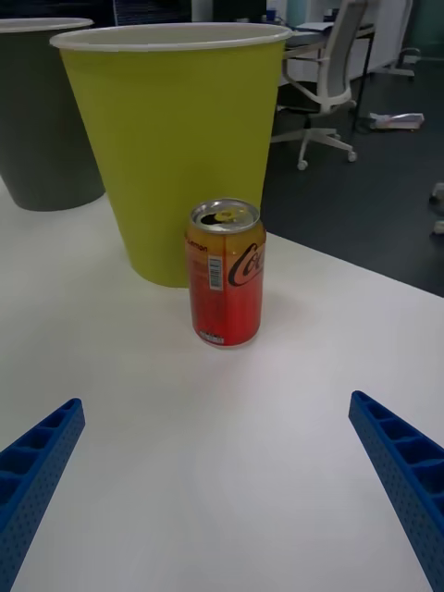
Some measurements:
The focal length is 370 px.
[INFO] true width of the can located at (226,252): 0.061 metres
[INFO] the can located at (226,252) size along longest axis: 0.129 metres
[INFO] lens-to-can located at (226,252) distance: 0.269 metres
